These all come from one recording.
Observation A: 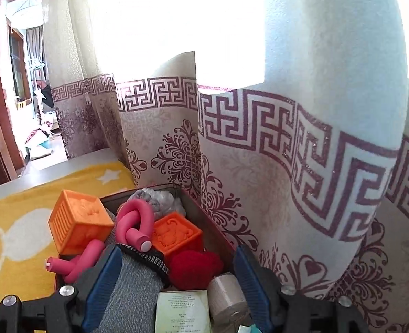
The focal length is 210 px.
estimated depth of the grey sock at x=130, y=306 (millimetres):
127
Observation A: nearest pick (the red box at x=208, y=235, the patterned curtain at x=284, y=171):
patterned curtain
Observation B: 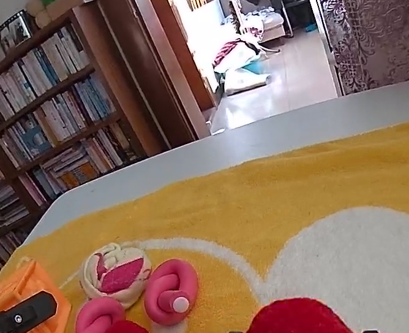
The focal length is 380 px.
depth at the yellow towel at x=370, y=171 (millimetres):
327
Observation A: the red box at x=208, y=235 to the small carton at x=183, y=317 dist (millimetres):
110
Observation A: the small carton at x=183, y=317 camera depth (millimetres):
137
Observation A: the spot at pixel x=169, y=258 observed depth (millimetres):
191
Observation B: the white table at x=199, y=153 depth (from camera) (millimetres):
567
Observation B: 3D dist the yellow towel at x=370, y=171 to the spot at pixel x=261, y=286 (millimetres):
155
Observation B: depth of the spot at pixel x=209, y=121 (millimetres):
2780
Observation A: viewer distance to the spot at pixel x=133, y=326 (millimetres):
116
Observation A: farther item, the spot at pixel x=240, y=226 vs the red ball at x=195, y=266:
spot at pixel x=240, y=226
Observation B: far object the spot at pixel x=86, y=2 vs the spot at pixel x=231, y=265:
spot at pixel x=86, y=2
